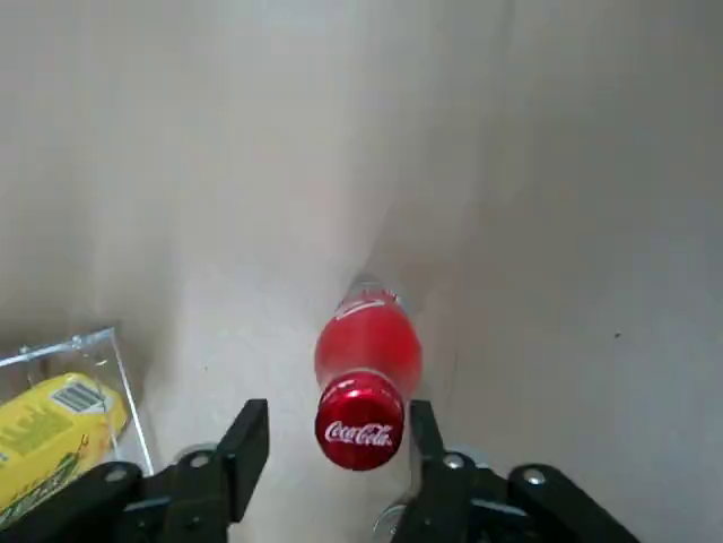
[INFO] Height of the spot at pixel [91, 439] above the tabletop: 4 centimetres.
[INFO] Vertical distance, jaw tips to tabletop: 16 centimetres.
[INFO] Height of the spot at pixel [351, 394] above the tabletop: 18 centimetres.
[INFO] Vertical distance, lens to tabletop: 31 centimetres.
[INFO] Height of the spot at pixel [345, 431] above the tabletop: 18 centimetres.
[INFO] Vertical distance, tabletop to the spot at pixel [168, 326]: 0 centimetres.
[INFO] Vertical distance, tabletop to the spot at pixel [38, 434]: 8 centimetres.
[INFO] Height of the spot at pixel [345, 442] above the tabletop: 18 centimetres.
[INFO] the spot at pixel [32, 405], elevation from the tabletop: 6 centimetres.
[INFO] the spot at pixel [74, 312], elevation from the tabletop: 0 centimetres.
